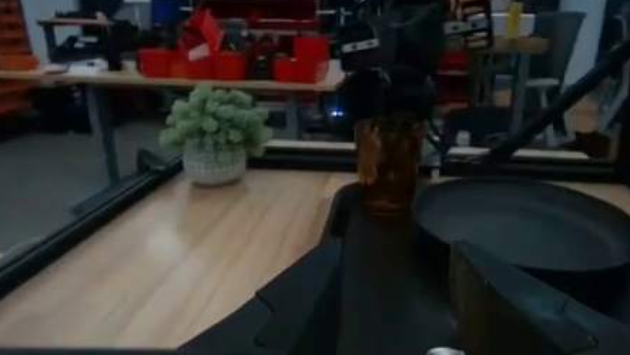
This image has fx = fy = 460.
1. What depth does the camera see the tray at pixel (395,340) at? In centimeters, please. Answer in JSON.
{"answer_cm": 36.9}
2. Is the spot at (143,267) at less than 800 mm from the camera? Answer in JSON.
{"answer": true}
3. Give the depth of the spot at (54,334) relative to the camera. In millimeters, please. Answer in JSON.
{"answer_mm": 396}
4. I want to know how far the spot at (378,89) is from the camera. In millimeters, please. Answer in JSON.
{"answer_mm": 597}
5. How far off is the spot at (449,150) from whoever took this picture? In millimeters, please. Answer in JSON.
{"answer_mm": 852}
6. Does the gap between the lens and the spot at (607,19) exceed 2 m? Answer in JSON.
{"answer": true}
